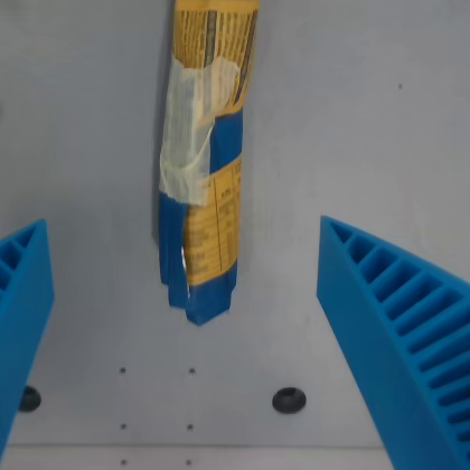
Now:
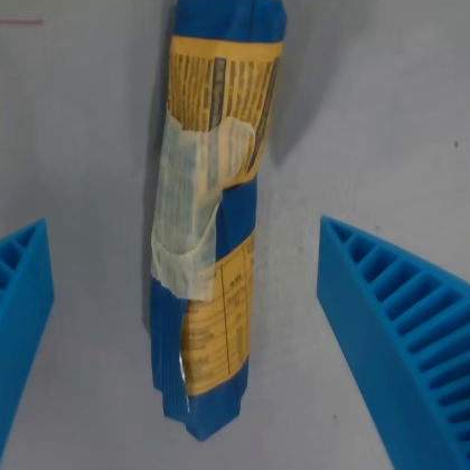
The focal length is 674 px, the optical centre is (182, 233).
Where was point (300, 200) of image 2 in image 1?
[277, 133]
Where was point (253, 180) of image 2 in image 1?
[239, 112]
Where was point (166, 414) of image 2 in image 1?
[170, 304]
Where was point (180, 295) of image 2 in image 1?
[182, 201]
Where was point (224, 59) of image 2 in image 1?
[215, 11]
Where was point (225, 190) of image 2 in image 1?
[217, 118]
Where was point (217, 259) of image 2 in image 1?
[211, 172]
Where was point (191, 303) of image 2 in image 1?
[191, 207]
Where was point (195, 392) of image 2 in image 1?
[194, 282]
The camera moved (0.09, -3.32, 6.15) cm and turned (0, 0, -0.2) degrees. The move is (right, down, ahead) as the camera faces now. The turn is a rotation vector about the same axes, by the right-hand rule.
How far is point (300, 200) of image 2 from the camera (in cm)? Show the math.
Same point in image 1: (277, 133)
Lens distortion: small
With the camera's turn undone = (277, 133) rotated by (0, 0, 0.2) degrees = (277, 133)
Disparity in y = 133 − 200 = -67 px
Pixels from centre = 133 − 233 = -100 px
Depth = (focal length × move down − pixels from centre × move ahead) / disparity = (674 × (-3.32) − (-100) × 6.15) / (-67) = (-2237.68 − (-615)) / (-67) = -1622.68 / (-67) = 24.2 cm
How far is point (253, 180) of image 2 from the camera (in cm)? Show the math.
Same point in image 1: (239, 112)
Lens distortion: small
With the camera's turn undone = (239, 112) rotated by (0, 0, 0.2) degrees = (239, 112)
Disparity in y = 112 − 180 = -68 px
Pixels from centre = 112 − 233 = -121 px
Depth = (focal length × move down − pixels from centre × move ahead) / disparity = (674 × (-3.32) − (-121) × 6.15) / (-68) = (-2237.68 − (-744.15)) / (-68) = -1493.53 / (-68) = 22.0 cm
